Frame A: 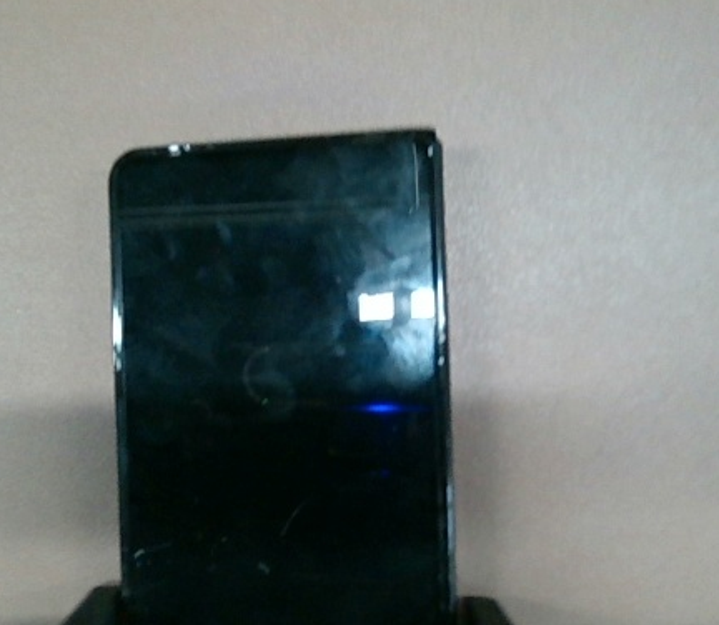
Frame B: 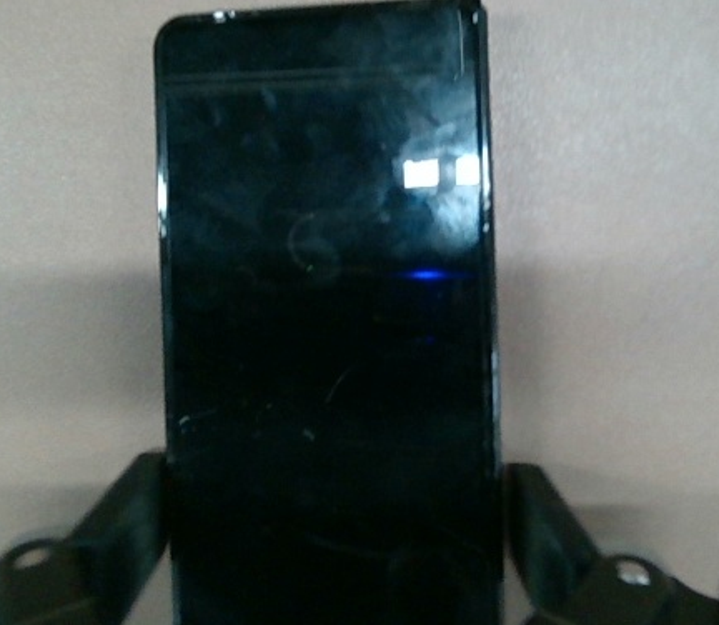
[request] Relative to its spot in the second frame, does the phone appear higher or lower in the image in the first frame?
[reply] Lower
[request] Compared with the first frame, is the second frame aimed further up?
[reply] No
